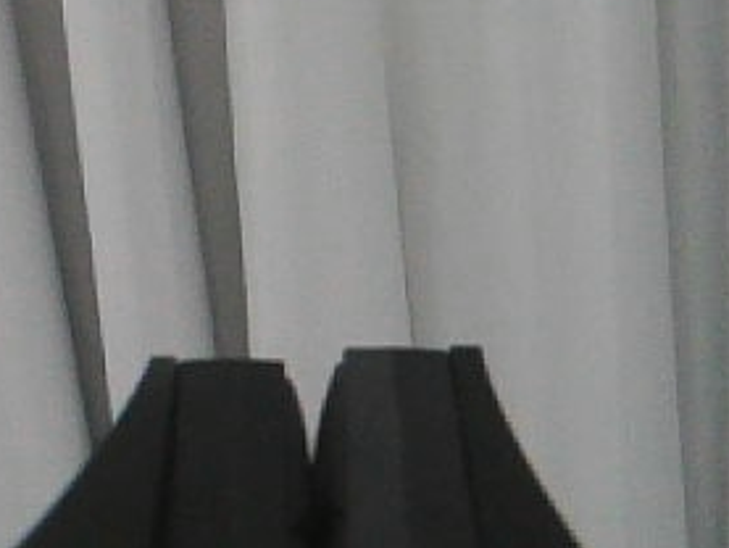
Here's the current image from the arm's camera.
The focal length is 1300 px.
distance from camera to the spot at (x=648, y=409) - 684 millimetres
distance from camera to the spot at (x=553, y=196) - 651 millimetres
distance from camera to the spot at (x=169, y=251) - 627 millimetres
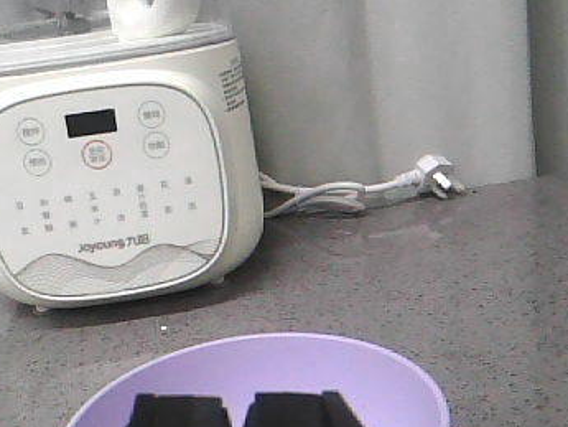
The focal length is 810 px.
distance from camera to the spot at (x=275, y=103) - 693 millimetres
distance from camera to the spot at (x=516, y=9) - 693 millimetres
distance from camera to the spot at (x=168, y=366) - 328 millimetres
